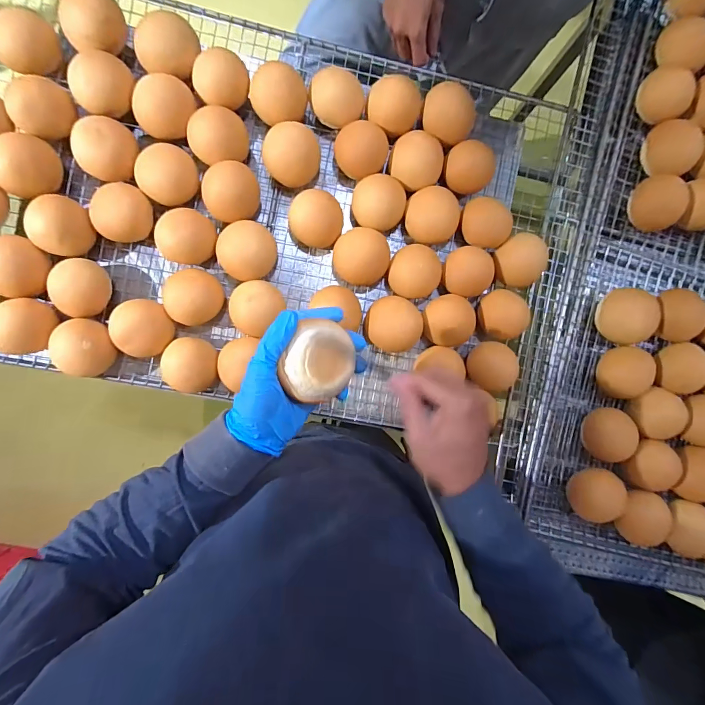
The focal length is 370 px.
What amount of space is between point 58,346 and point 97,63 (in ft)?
1.213

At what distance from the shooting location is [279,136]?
19.08 inches

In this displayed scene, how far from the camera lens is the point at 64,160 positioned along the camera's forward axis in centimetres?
52.0

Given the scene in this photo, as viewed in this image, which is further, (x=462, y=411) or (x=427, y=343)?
(x=427, y=343)

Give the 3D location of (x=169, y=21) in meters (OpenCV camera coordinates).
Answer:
(-0.244, -0.441, 0.493)

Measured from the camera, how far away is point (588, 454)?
0.551 meters

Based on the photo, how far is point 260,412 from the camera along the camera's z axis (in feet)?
1.050

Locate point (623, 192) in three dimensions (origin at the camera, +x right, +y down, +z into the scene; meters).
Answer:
(0.414, -0.244, 0.563)

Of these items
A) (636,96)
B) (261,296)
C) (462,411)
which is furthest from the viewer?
(636,96)

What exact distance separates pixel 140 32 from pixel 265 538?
2.079 ft

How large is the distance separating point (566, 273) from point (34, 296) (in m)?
0.768

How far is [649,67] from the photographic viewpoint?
550 mm

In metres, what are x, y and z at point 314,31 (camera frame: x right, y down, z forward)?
(-0.062, -0.517, 0.595)

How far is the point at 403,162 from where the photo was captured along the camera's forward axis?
521mm

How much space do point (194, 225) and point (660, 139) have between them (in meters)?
0.652

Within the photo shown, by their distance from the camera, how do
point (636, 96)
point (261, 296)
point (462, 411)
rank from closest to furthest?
1. point (462, 411)
2. point (261, 296)
3. point (636, 96)

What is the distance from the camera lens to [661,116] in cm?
54.4

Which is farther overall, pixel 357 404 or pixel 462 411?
pixel 357 404

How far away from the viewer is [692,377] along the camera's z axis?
0.540 m

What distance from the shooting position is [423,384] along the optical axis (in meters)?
0.337

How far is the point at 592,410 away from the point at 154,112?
29.40 inches

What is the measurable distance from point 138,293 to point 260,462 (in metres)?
0.349

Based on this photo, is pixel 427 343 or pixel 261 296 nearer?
pixel 261 296
